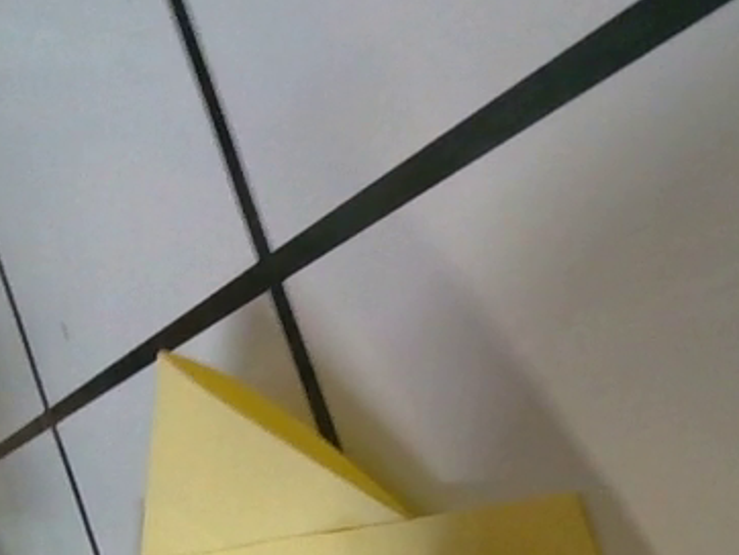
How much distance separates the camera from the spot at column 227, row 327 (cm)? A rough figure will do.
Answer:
12 cm
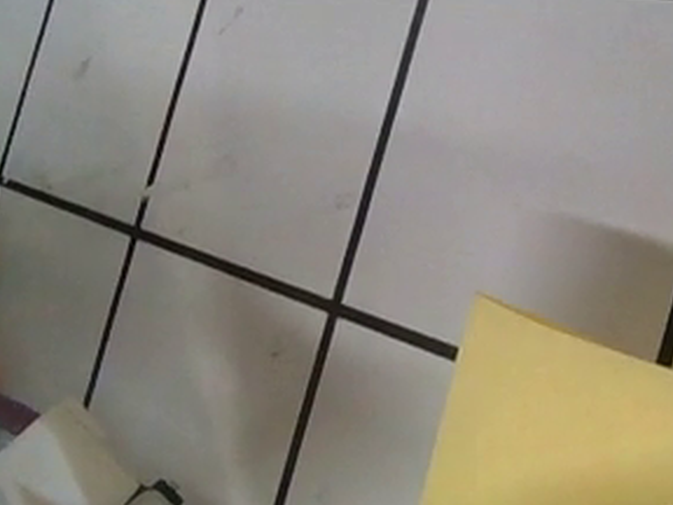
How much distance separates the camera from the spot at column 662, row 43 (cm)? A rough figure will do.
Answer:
21 cm
